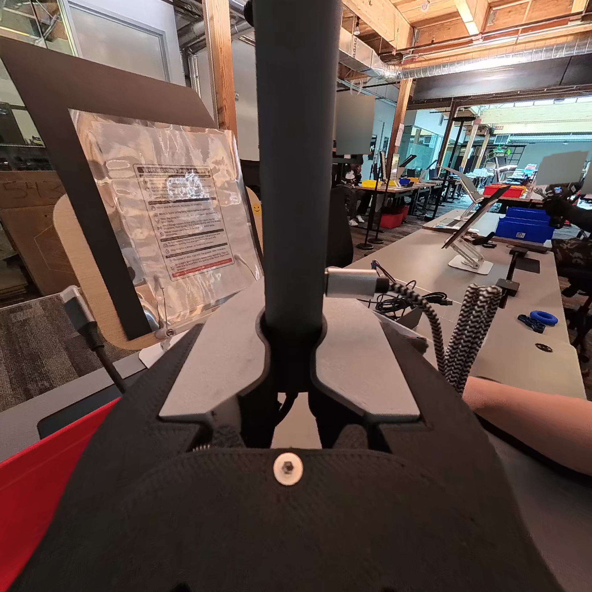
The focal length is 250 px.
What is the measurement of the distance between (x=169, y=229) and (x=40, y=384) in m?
1.585

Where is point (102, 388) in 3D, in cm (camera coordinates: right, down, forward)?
(-35.7, 17.0, 46.0)

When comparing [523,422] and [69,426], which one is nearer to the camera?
[69,426]

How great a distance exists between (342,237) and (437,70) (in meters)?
5.680

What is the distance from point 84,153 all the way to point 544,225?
86.63 inches

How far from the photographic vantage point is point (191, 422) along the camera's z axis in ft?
0.205

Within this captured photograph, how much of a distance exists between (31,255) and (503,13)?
7296 millimetres

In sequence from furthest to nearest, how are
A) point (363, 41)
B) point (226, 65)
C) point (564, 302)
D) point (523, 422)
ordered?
1. point (363, 41)
2. point (226, 65)
3. point (564, 302)
4. point (523, 422)

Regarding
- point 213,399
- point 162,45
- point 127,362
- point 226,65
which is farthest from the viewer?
point 162,45

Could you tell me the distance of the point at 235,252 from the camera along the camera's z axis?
0.494 m

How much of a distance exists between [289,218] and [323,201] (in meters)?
0.012

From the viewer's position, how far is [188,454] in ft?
0.171

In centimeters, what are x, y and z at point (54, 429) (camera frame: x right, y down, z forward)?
(-37.7, 20.9, 38.8)

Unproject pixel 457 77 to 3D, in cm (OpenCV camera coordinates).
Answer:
(321.0, -433.1, 493.1)

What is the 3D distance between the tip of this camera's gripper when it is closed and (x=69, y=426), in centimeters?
34.0

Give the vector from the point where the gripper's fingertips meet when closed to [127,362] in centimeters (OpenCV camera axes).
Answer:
(-35.2, 14.8, 37.4)

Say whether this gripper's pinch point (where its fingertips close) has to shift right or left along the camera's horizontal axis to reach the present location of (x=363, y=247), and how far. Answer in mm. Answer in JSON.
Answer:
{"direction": "right", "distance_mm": 994}

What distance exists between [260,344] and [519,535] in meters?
0.070

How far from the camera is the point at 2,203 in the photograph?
1754 millimetres

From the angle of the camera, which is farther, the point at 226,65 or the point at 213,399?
the point at 226,65

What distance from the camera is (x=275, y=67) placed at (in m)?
0.062

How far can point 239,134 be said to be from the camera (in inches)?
175.55

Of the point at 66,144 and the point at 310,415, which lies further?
the point at 310,415

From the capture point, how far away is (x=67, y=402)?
0.431m

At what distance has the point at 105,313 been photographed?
34.8cm

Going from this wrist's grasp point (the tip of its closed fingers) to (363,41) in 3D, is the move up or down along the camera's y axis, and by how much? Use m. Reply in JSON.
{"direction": "up", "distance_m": 4.725}

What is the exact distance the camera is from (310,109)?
65 millimetres
